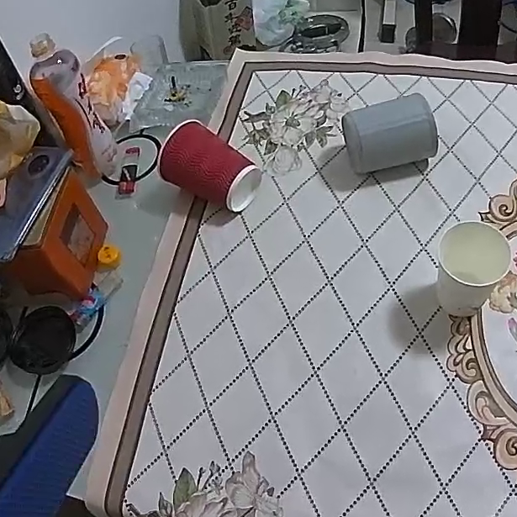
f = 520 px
Prompt: If this image were shown on a transparent display and viewed from its back, is the red ribbed cup near 197,160 to the left or right of the white paper cup near 472,250?
Response: right

Prompt: Placing a thin print of this photo face up on a lightbox and looking down, which side would the grey cup near 393,133 appear on: left or right?
Response: right

Prompt: From the middle of the image, which direction, left or right, should a sideways sweep go so that it meets the grey cup near 393,133 on its way to the border?
Response: right

Prompt: Suppose a straight sweep across the picture passes the white paper cup near 472,250 and then the red ribbed cup near 197,160. Does it end on the right or left side?
Response: left

